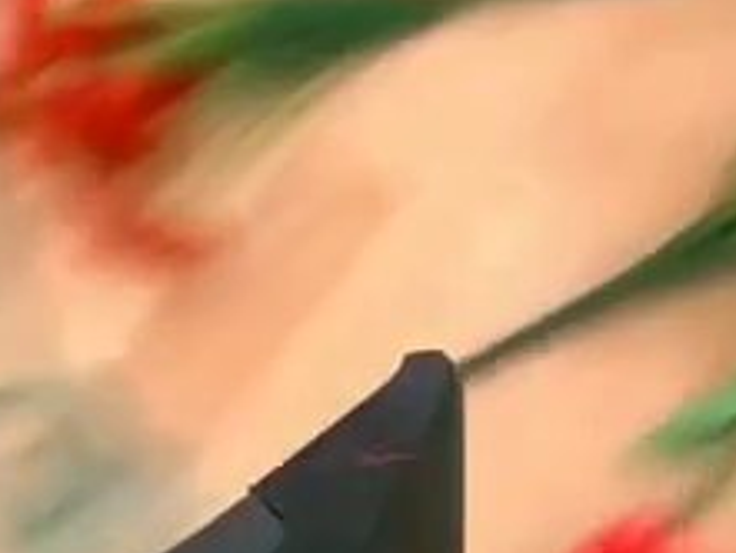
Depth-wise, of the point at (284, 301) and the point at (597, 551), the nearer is the point at (597, 551).
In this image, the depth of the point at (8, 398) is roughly 37cm.
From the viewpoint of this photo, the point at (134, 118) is 39cm away.
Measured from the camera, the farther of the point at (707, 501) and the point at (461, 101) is the point at (461, 101).
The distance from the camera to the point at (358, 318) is 39cm.
